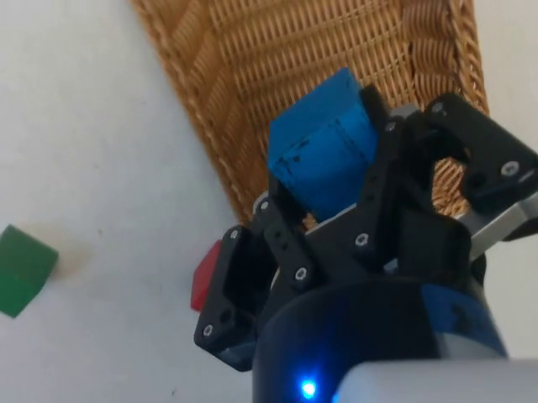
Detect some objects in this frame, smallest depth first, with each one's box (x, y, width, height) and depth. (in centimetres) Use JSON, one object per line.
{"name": "brown wicker basket", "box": [131, 0, 357, 220], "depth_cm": 37.0}
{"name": "green cube", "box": [0, 225, 59, 92], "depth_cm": 44.8}
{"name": "red cube", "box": [191, 240, 31, 71], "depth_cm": 47.3}

